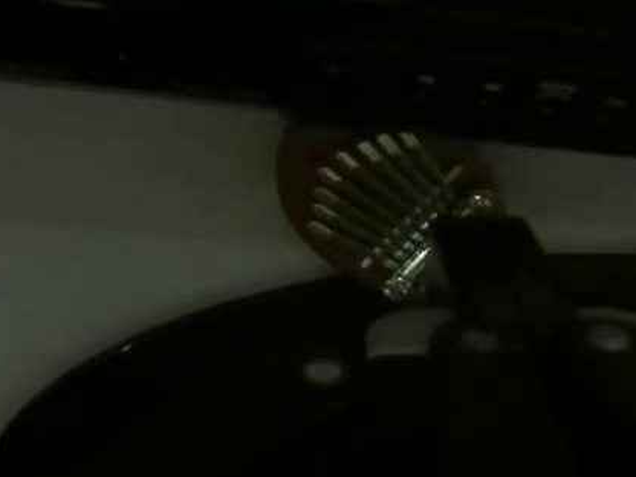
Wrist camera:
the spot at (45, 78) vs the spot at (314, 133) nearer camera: spot at (45, 78)
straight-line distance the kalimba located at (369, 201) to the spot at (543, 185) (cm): 6.0
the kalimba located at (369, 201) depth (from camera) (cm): 30.2
